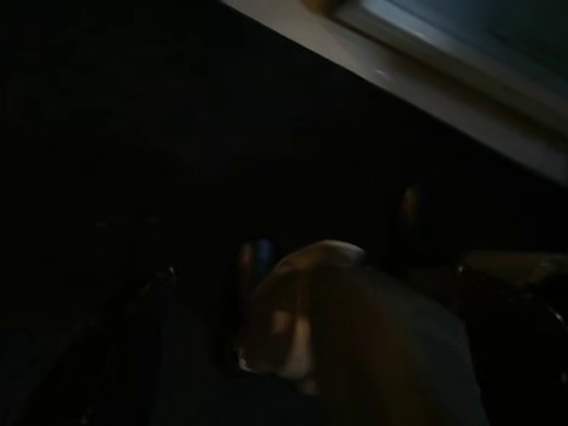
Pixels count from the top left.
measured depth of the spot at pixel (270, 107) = 596 millimeters
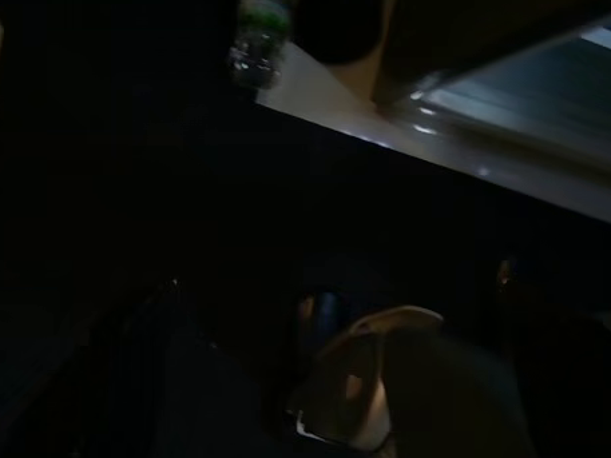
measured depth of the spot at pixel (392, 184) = 629 millimeters
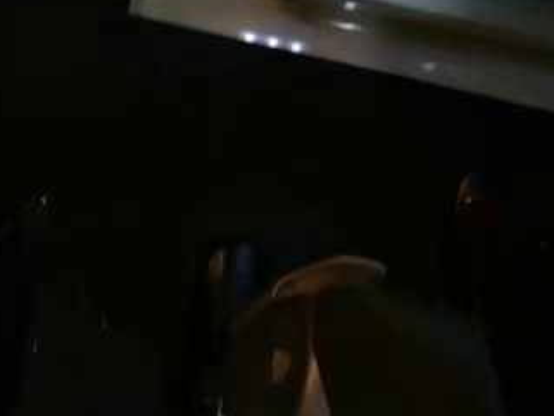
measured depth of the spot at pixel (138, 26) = 575 millimeters
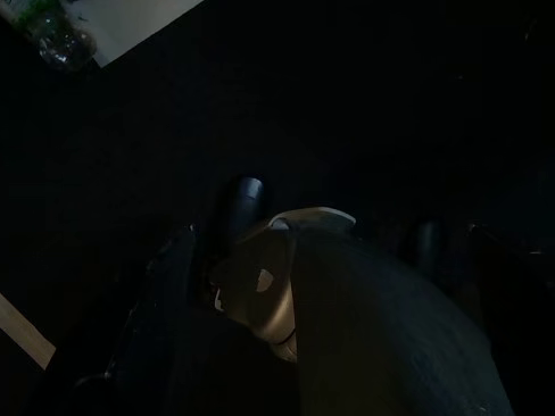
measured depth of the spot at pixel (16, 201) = 561 millimeters
